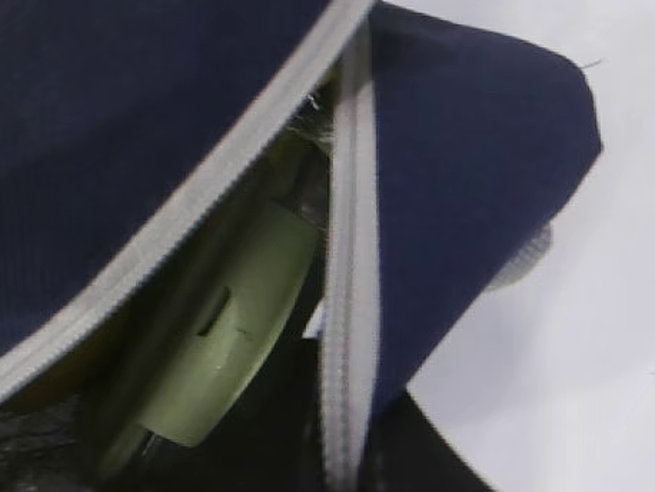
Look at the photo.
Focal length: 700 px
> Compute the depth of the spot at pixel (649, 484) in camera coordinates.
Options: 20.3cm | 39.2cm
39.2cm
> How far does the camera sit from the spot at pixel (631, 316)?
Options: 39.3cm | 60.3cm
39.3cm
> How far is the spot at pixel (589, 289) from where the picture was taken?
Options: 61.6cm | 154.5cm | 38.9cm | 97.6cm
38.9cm
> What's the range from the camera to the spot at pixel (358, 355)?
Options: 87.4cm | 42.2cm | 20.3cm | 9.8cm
9.8cm
